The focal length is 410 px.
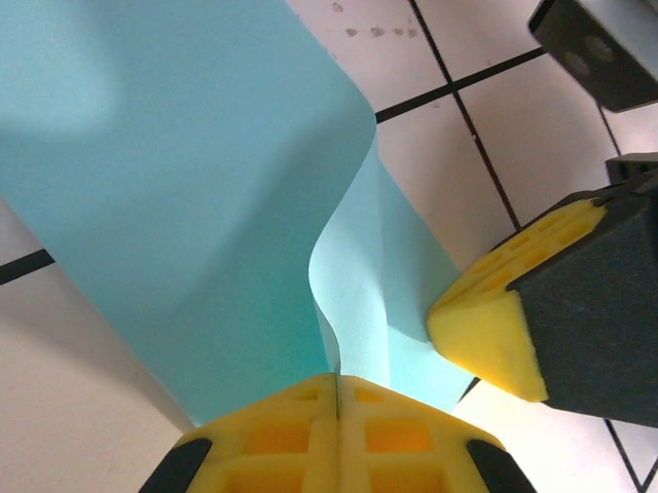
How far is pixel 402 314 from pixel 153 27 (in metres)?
0.115

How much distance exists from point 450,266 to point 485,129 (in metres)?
0.064

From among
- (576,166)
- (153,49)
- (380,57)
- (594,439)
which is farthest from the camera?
(576,166)

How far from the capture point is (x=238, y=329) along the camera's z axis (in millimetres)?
111

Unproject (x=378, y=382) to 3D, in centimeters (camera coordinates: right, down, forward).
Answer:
(1.6, 4.2, 12.8)

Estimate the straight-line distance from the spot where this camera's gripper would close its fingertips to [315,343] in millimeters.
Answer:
28

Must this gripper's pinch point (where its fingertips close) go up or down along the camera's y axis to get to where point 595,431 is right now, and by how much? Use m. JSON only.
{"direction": "down", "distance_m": 0.046}

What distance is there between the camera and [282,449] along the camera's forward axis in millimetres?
73

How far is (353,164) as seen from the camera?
0.137 metres

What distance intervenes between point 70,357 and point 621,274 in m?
0.132

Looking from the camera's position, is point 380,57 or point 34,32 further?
point 380,57

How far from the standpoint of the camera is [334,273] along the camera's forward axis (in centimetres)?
12.4

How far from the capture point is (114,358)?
0.319 ft

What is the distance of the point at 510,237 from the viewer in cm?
15.2

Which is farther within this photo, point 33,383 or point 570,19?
point 570,19

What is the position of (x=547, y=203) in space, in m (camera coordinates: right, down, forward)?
(0.100, -0.020, 0.183)

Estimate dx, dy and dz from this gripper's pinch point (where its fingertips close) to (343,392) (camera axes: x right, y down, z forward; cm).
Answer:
(0.2, -0.6, -1.3)

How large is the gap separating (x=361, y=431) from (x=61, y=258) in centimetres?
7.9

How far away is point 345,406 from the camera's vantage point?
0.247ft

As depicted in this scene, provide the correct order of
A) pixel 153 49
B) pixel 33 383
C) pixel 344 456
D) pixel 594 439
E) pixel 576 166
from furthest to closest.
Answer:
pixel 576 166 → pixel 594 439 → pixel 153 49 → pixel 33 383 → pixel 344 456

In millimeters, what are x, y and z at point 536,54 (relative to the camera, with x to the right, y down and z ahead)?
(102, -95, 196)

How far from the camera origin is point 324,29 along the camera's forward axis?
0.140 metres

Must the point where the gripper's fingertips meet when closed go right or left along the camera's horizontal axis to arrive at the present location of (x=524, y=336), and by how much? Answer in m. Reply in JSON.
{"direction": "right", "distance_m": 0.051}

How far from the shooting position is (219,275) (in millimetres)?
112

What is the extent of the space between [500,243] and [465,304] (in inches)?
1.87

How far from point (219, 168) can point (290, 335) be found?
5.2 centimetres

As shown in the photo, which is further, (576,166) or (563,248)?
(576,166)
